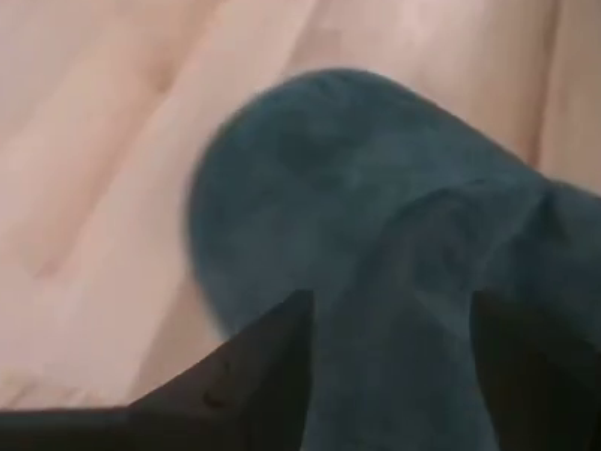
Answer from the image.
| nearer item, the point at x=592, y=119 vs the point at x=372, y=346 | The point at x=372, y=346 |
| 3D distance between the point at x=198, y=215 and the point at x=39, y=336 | 7.3 centimetres |
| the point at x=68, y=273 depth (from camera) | 20.1 centimetres |
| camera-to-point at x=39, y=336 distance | 19.0 centimetres |
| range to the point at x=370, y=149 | 20.2 centimetres |
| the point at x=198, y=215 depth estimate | 20.8 centimetres |
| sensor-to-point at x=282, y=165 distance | 20.3 centimetres |
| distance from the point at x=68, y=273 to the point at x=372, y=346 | 12.3 centimetres |
